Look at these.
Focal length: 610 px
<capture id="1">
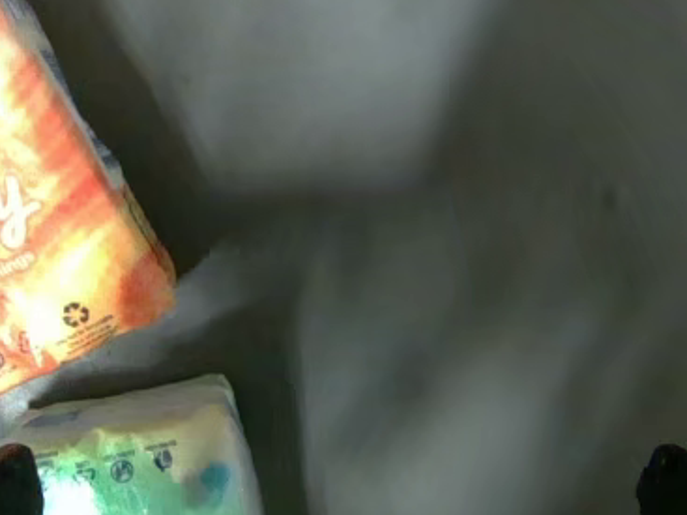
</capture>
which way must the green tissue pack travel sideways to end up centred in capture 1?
Right.
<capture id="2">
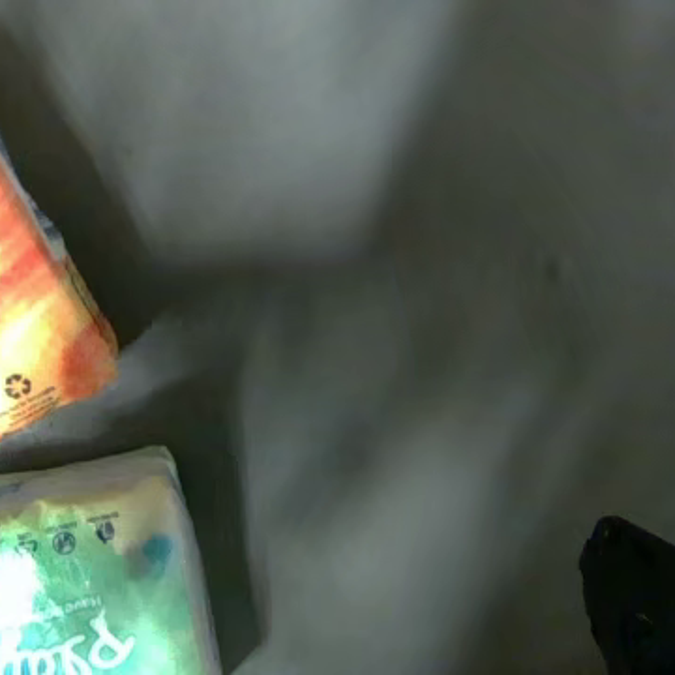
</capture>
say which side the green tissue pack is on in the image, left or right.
Left.
